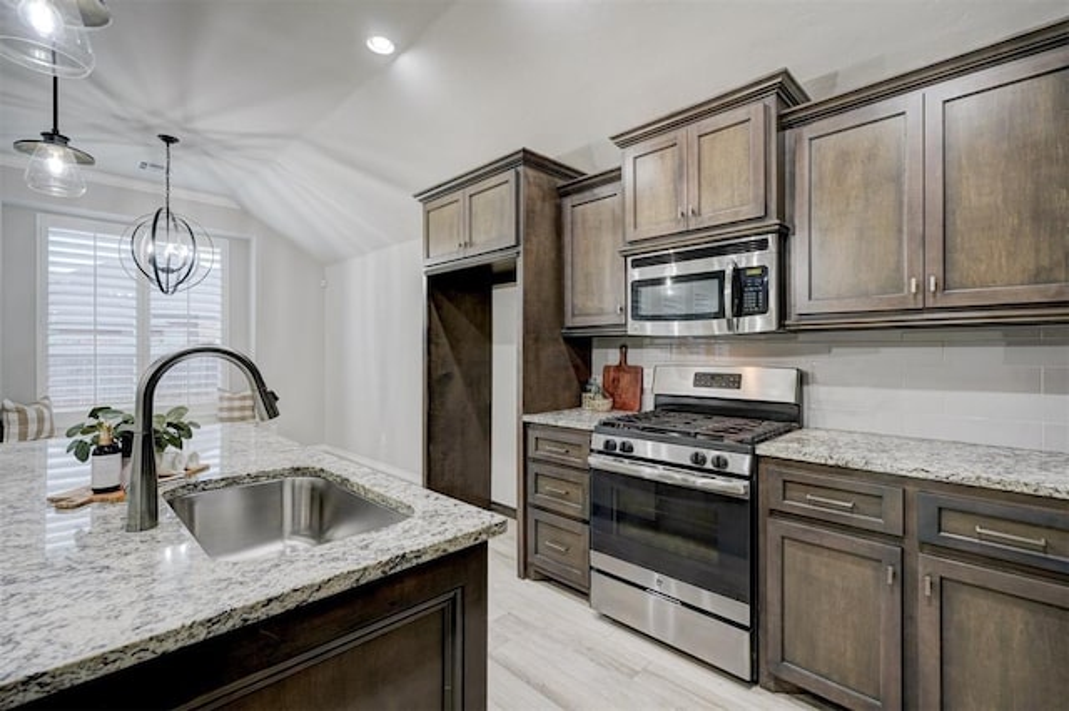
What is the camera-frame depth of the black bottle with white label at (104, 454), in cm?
132.3
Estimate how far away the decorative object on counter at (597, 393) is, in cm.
320.0
